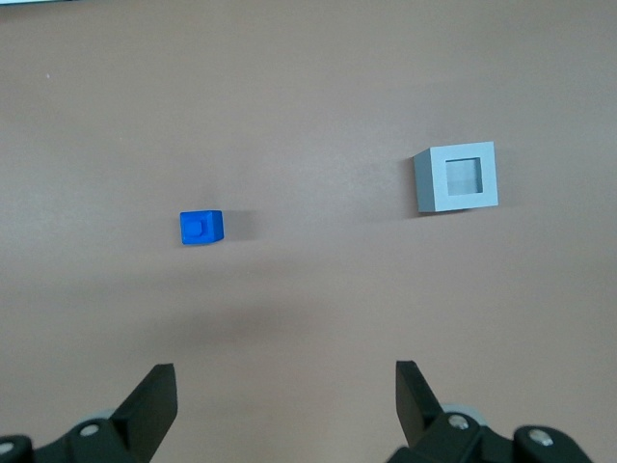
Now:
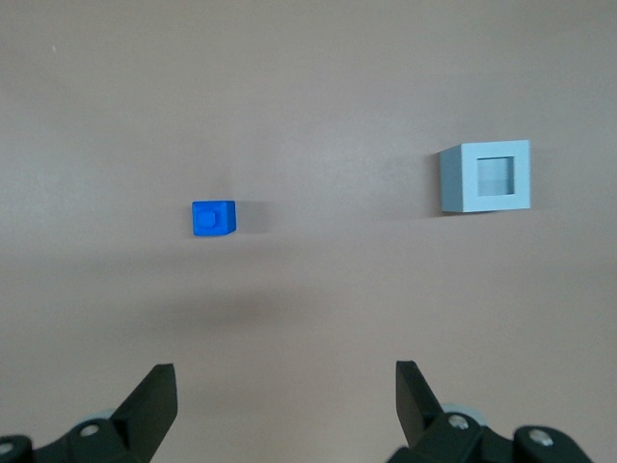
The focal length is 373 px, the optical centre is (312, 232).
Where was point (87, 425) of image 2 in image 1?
on the gripper
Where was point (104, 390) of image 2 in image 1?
[103, 397]
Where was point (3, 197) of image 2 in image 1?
[2, 216]
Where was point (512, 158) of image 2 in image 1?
[478, 159]
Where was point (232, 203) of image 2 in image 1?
[219, 212]
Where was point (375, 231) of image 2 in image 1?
[356, 234]
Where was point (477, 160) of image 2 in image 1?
[446, 162]
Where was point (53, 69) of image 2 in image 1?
[47, 95]
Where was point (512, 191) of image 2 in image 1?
[480, 190]
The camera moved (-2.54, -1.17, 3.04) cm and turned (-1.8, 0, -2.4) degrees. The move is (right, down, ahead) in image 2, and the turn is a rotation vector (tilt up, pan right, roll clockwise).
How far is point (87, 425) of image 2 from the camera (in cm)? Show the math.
Match in image 1: it moves with the camera, so can't triangulate
Depth by eye ≈ 9.9 cm
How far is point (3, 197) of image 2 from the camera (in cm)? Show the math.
Match in image 1: (2, 216)
Lens distortion: small
Corrected for the turn = (2, 216) rotated by (1.8, 0, 2.4) degrees = (2, 191)
Parallax in y = 191 - 197 = -6 px, too small to triangulate
Depth by eye ≈ 54.9 cm
